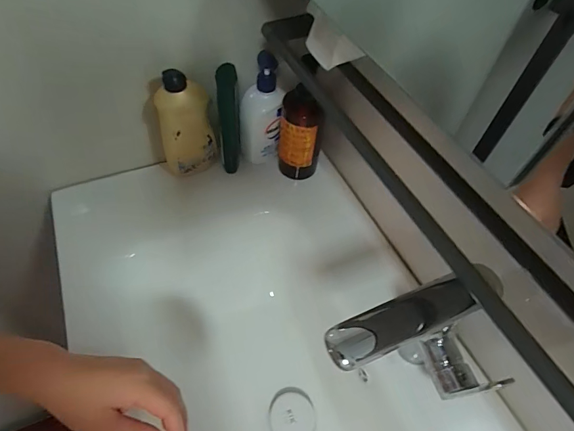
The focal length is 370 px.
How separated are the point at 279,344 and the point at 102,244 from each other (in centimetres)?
35.4

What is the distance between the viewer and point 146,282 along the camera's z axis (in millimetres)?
616

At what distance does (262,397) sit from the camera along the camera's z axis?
2.144ft

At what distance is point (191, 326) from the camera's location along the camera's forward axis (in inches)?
25.64

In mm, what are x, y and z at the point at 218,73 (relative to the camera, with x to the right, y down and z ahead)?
(-103, -212, 548)

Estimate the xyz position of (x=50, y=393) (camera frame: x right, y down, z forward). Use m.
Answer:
(-0.202, 0.152, 0.311)

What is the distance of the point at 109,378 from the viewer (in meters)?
0.330

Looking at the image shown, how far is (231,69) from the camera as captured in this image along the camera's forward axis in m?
0.552

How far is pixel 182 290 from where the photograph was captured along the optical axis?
0.629m

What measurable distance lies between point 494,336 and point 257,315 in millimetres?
357

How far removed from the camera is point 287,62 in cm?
53.7

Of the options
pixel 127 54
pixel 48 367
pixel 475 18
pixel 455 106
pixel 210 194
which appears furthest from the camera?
pixel 455 106

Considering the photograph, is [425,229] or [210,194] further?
[210,194]

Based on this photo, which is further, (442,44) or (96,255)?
(442,44)

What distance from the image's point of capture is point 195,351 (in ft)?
2.159

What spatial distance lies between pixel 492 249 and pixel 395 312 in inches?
7.07

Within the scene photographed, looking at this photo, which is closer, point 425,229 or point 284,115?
point 425,229

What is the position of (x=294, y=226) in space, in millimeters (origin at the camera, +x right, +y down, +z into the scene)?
(12, 20, 640)

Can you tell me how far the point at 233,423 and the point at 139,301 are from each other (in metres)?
0.268

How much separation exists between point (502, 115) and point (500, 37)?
384 mm

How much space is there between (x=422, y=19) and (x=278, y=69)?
49.2cm

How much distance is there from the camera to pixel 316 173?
0.672 meters

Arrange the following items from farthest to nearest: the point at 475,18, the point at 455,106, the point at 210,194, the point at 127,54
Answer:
the point at 455,106, the point at 475,18, the point at 210,194, the point at 127,54
